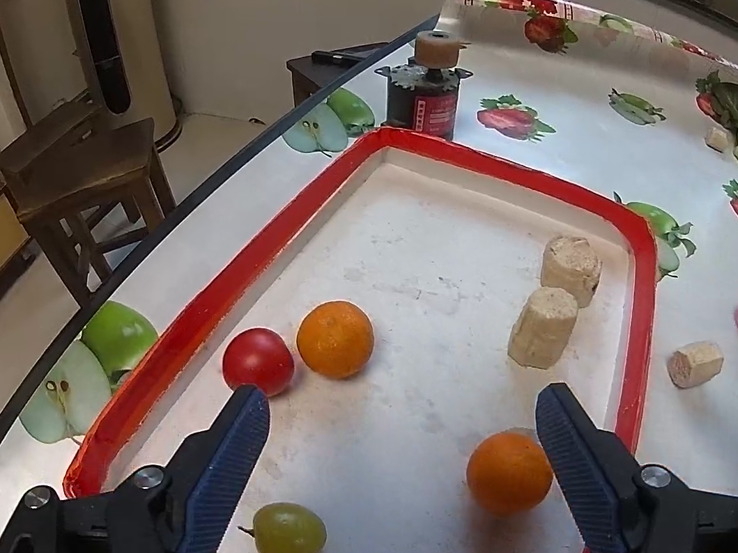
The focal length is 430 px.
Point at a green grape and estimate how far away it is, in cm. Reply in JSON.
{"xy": [289, 533], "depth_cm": 13.1}
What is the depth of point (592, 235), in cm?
27.5
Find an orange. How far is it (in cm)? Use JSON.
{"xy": [336, 333], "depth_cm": 18.5}
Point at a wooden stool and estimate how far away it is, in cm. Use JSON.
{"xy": [107, 169], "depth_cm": 78.8}
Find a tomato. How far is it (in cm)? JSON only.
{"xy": [258, 358], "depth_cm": 17.5}
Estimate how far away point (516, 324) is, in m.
0.207
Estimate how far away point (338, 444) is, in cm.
17.7
